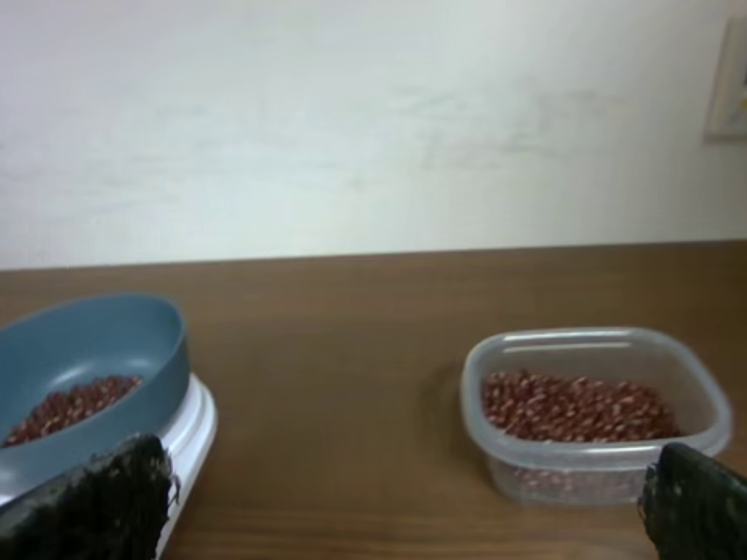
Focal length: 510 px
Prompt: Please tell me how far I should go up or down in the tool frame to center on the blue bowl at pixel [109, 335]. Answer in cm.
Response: 14.5 cm down

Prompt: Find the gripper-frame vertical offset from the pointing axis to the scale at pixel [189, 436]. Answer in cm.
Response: 18.8 cm down

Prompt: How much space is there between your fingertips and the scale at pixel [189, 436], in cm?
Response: 33.1 cm

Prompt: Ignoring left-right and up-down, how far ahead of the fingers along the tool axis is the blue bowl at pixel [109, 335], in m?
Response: 0.288 m

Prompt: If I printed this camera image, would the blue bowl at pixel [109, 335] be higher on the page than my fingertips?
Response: yes

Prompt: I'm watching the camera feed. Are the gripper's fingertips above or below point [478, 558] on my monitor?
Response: above

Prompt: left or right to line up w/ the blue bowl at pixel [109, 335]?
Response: left

